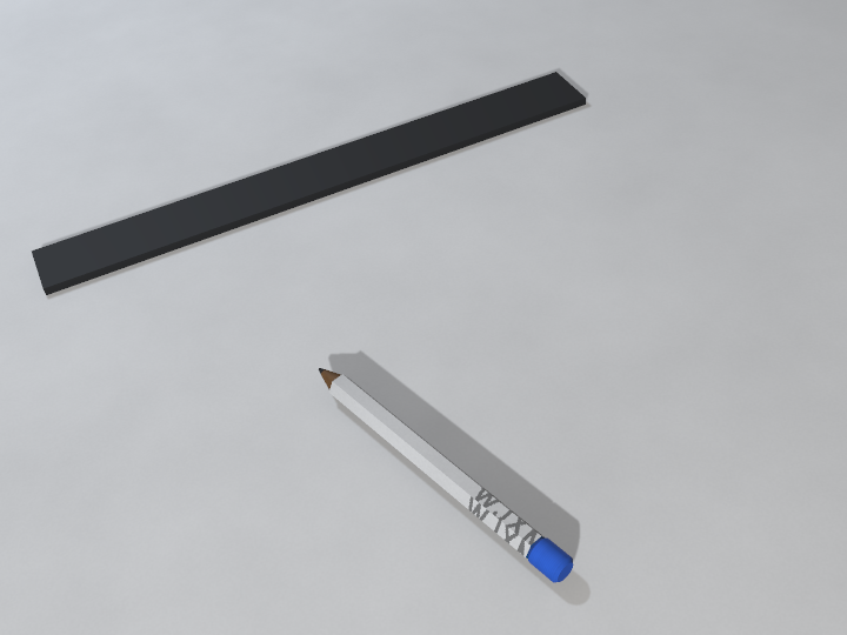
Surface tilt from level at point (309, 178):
0°
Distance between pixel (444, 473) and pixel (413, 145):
0.160 meters
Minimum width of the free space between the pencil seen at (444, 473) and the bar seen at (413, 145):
0.084 meters
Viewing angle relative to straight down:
45°
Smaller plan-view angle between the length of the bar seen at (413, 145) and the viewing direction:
69°
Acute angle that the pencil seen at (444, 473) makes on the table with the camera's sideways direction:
47°
